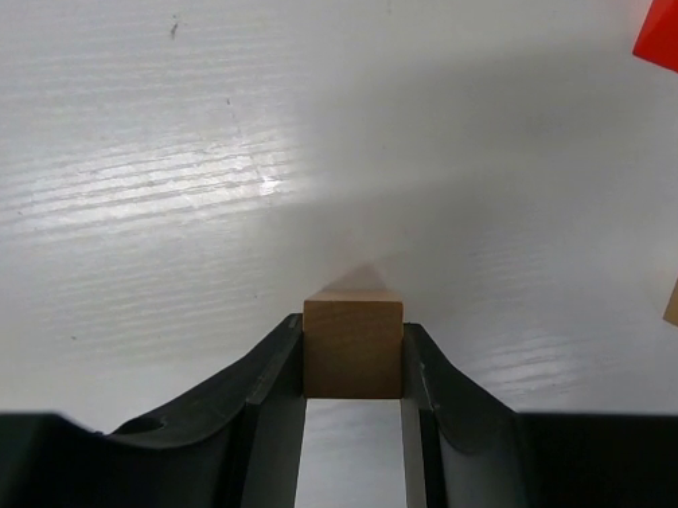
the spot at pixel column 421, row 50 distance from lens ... 16.6 cm
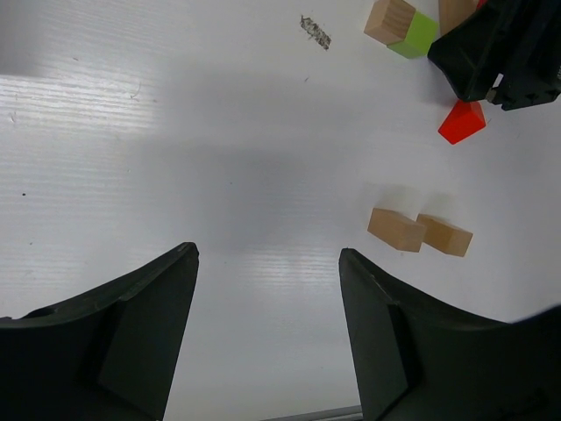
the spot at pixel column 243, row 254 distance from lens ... 30.8 cm
